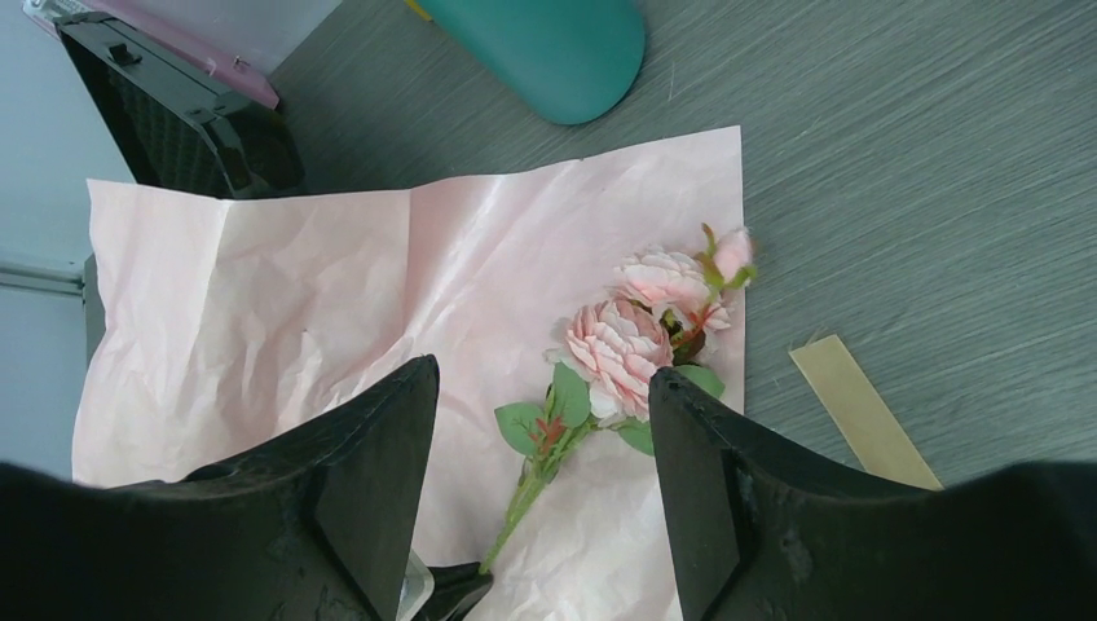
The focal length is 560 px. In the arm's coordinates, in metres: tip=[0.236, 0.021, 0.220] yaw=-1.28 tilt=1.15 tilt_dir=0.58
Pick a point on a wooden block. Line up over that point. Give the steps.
Wooden block: at (869, 427)
Going straight down, the gripper lands at: (738, 399)
Offset right in the picture ≈ 0.067 m
Offset up in the picture ≈ -0.015 m
Picture right, in the arm's axes = (cos(yaw), sin(yaw)) = (cos(-1.28), sin(-1.28)) = (0.287, -0.958)
Picture up, in the arm's axes = (-sin(yaw), cos(yaw)) = (0.958, 0.287)
Move = offset right · picture right + offset up · picture up = 0.067 · (0.287, -0.958) + (-0.015) · (0.958, 0.287) = (0.005, -0.068) m
Goal = tip + move = (0.236, 0.021) + (0.005, -0.068) = (0.241, -0.047) m
Length of the move = √(0.005² + (-0.068)²) = 0.068 m
Lined up already (within 0.02 m)? 0.068 ≥ 0.02, so no
